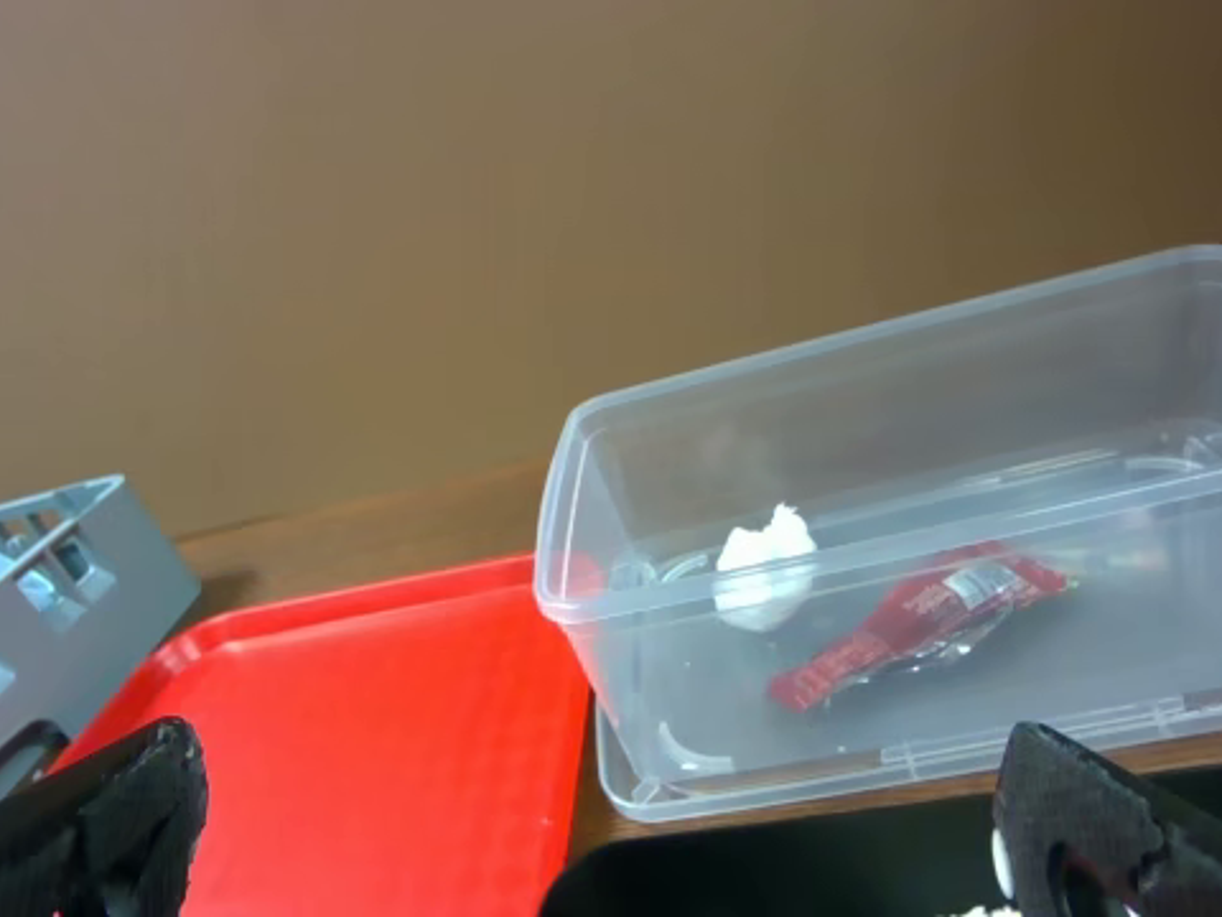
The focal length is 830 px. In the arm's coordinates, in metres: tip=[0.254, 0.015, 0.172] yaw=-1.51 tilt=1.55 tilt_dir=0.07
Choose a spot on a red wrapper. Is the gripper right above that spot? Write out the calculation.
Red wrapper: pixel (955, 599)
Going straight down, the gripper lands: below the picture
Gap right in the picture ~ 0.103 m
Gap up in the picture ~ 0.208 m
Picture right, in the arm's axes = (cos(yaw), sin(yaw)) = (cos(-1.51), sin(-1.51)) = (0.061, -0.998)
Picture up, in the arm's axes = (-sin(yaw), cos(yaw)) = (0.998, 0.061)
Move = gap right * picture right + gap up * picture up = 0.103 * (0.061, -0.998) + 0.208 * (0.998, 0.061) = (0.214, -0.090) m
New position = tip + move = (0.254, 0.015) + (0.214, -0.090) = (0.468, -0.075) m
Distance to move = sqrt(0.214**2 + (-0.090)**2) = 0.232 m
Lined up (within 0.02 m)? 0.232 >= 0.02, so no
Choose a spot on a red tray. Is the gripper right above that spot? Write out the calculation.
Red tray: pixel (380, 699)
Going straight down, the gripper lands: below the picture
Gap right in the picture ~ -0.175 m
Gap up in the picture ~ 0.259 m
Picture right, in the arm's axes = (cos(yaw), sin(yaw)) = (cos(-1.51), sin(-1.51)) = (0.061, -0.998)
Picture up, in the arm's axes = (-sin(yaw), cos(yaw)) = (0.998, 0.061)
Move = gap right * picture right + gap up * picture up = -0.175 * (0.061, -0.998) + 0.259 * (0.998, 0.061) = (0.248, 0.190) m
New position = tip + move = (0.254, 0.015) + (0.248, 0.190) = (0.502, 0.205) m
Distance to move = sqrt(0.248**2 + 0.190**2) = 0.312 m
Lined up (within 0.02 m)? 0.312 >= 0.02, so no
